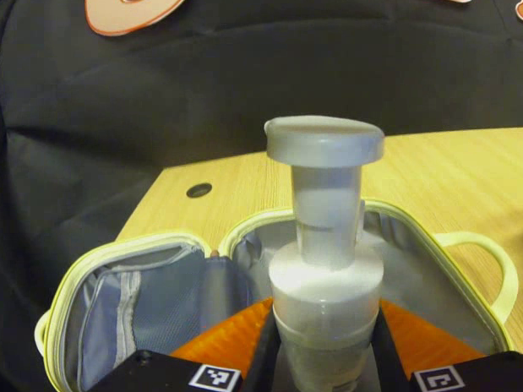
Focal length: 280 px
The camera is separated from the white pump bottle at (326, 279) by 9.3 cm.
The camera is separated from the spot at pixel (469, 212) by 35.9 cm.
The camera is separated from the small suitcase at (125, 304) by 30.0 cm.
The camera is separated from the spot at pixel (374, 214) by 31.9 cm.
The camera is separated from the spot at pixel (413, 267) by 26.9 cm.
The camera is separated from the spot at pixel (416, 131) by 56.9 cm.
